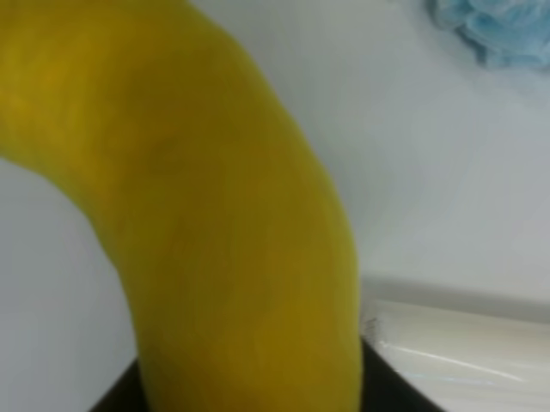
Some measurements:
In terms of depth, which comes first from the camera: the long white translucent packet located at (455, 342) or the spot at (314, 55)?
The long white translucent packet located at (455, 342)

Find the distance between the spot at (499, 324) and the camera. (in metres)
~0.299 metres

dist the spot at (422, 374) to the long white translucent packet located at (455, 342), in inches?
~1.0 inches

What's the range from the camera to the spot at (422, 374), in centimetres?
~28.4 centimetres

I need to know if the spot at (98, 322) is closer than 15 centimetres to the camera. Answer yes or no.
No

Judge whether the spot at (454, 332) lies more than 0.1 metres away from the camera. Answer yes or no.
Yes

